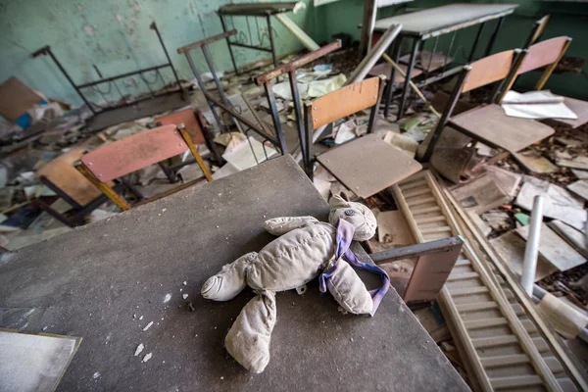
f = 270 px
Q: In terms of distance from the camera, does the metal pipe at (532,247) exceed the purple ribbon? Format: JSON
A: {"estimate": true}
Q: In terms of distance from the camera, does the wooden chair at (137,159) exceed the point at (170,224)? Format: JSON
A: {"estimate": true}
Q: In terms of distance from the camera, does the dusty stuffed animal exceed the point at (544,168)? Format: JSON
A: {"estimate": false}
